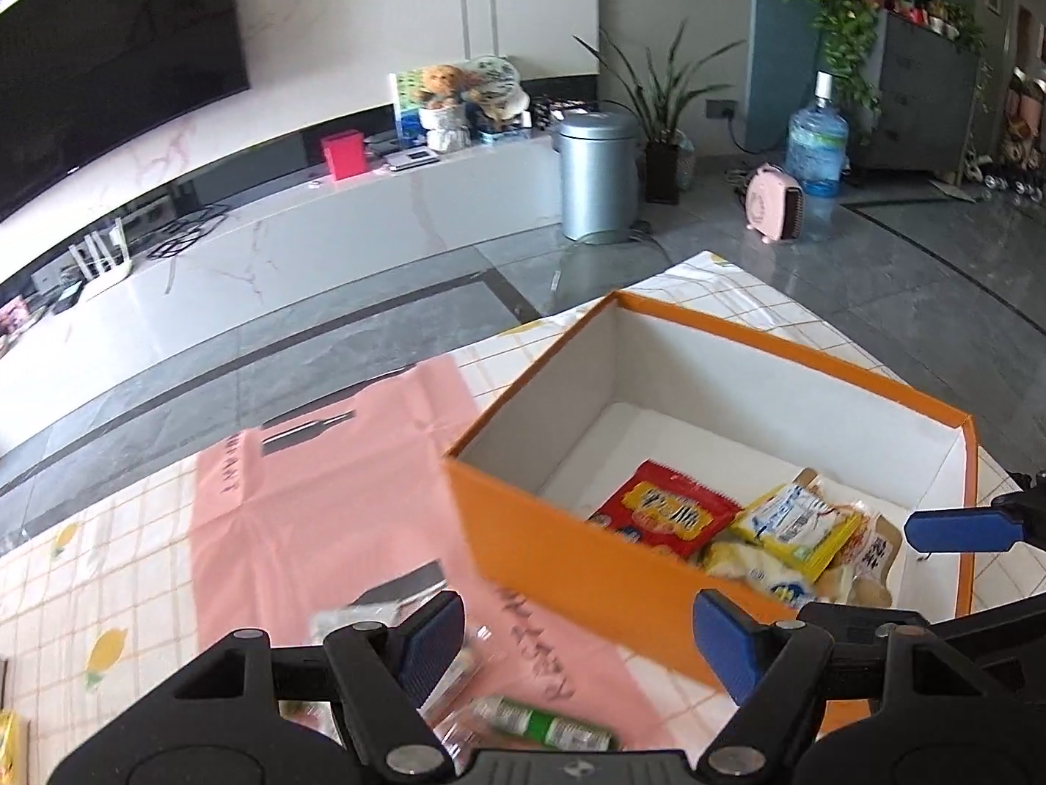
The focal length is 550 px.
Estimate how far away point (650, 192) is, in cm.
184.3
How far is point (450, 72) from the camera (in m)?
1.340
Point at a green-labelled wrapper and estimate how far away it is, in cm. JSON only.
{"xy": [547, 729], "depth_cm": 27.9}
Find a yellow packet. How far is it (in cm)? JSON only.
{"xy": [796, 527], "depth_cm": 34.9}
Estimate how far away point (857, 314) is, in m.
1.352
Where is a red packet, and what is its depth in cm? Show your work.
Location: (668, 516)
Endpoints: (618, 489), (717, 535)
Span in the image = sqrt((717 - 618)**2 + (535 - 489)**2) = 109 px
Physical span ~ 7.8 cm
Distance from the camera = focal length * physical span / span in the image = 550 * 7.8 / 109 = 39.4 cm
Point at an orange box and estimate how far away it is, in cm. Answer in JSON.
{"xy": [576, 560], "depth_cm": 28.8}
